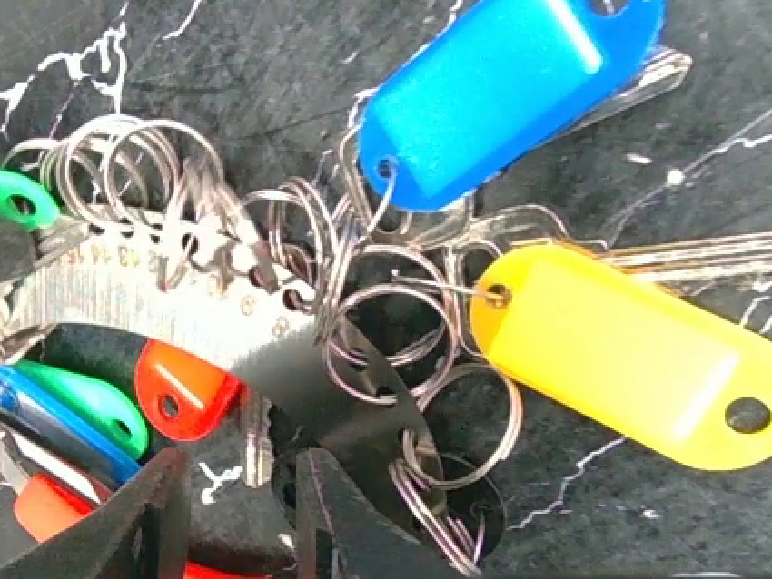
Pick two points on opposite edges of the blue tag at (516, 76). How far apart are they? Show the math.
True span ≈ 2.1 cm
Edge pixels: (464, 15), (562, 130)
Span in pixels = sqrt((562 - 464)^2 + (130 - 15)^2) = 151 px
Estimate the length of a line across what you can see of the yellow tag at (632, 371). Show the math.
True span ≈ 2.1 cm
Edge pixels: (606, 425), (670, 294)
Span in pixels = sqrt((670 - 606)^2 + (425 - 294)^2) = 146 px
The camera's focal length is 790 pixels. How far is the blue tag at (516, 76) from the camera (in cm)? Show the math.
Distance from the camera = focal length * true span / span in pixels = 790 * 2.1 / 151 = 11.0 cm
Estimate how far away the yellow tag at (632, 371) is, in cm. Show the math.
Distance from the camera = focal length * true span / span in pixels = 790 * 2.1 / 146 = 11.4 cm
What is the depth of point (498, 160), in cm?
11.5
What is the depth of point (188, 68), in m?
0.146
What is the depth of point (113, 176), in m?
0.163
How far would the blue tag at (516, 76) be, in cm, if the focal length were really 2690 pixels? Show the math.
Distance from the camera = focal length * true span / span in pixels = 2690 * 2.1 / 151 = 37.4 cm
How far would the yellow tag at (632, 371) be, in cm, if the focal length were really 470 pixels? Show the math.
Distance from the camera = focal length * true span / span in pixels = 470 * 2.1 / 146 = 6.8 cm
